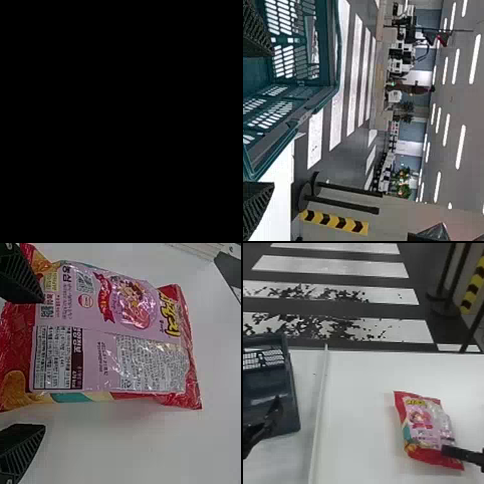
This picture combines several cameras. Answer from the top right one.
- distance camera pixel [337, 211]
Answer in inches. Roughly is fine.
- Roughly 101 in from the viewpoint.
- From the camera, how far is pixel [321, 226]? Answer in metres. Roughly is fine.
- It's about 2.49 m away.
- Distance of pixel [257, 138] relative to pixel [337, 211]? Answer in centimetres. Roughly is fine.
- Looks like 254 cm.
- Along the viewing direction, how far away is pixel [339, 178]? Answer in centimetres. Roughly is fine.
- The camera is 408 cm from pixel [339, 178].
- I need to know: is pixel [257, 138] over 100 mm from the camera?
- Yep.
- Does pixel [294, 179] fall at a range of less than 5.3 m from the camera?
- Yep.
